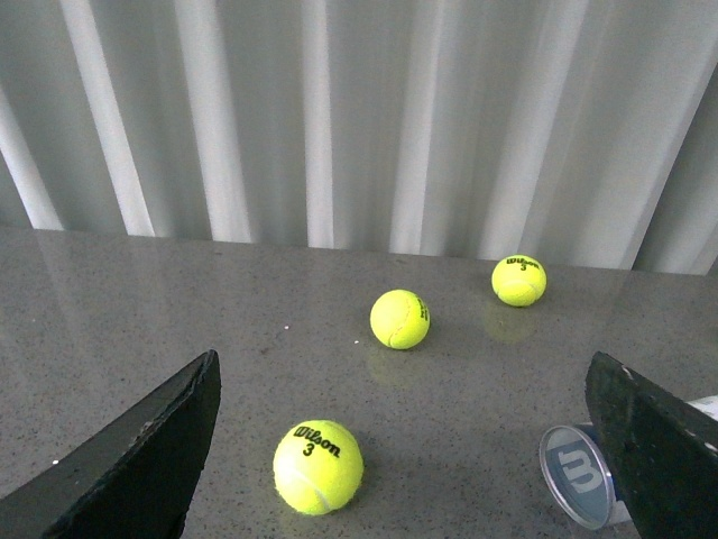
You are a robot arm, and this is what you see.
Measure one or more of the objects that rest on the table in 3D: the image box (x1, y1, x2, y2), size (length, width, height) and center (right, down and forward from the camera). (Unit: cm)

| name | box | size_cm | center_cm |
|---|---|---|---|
| yellow tennis ball | [273, 420, 363, 515] | [6.5, 4.8, 6.3] | [-3.0, 15.6, 33.3] |

